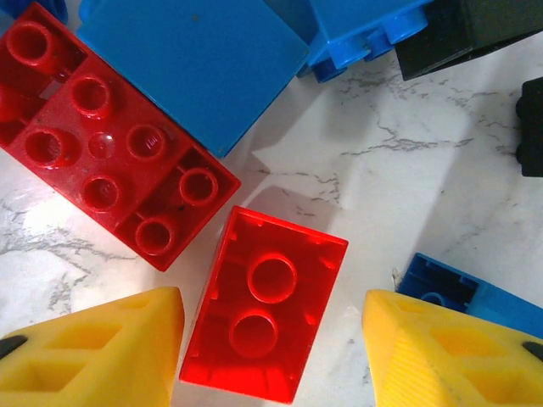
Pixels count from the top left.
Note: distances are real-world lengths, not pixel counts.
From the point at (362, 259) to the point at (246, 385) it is 54 mm.
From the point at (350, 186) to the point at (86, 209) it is 77 mm.
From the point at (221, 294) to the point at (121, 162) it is 41 mm.
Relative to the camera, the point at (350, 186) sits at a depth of 110 mm.
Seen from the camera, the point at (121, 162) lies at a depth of 80 mm.
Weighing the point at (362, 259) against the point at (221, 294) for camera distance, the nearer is the point at (221, 294).
